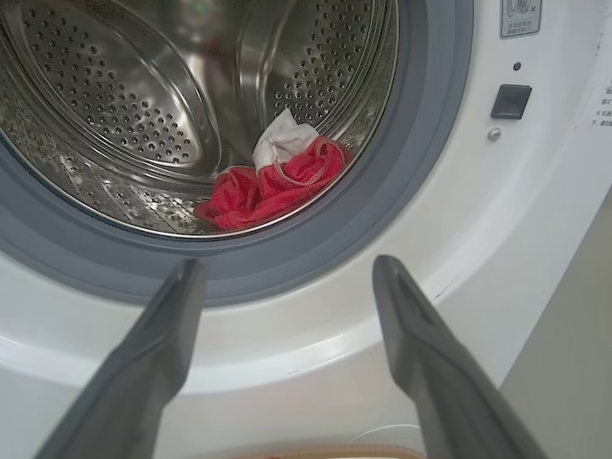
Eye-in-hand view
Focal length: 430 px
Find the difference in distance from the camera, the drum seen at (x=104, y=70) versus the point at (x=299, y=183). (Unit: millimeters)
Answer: Approx. 182mm
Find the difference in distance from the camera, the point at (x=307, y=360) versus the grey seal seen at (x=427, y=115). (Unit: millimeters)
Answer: Approx. 93mm
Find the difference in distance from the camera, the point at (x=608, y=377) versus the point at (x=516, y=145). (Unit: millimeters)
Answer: Approx. 409mm
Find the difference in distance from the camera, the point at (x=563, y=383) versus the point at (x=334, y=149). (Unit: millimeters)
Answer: Approx. 303mm
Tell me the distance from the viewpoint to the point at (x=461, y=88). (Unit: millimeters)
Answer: Approx. 266mm
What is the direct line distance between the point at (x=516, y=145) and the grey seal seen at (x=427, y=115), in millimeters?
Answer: Approx. 73mm
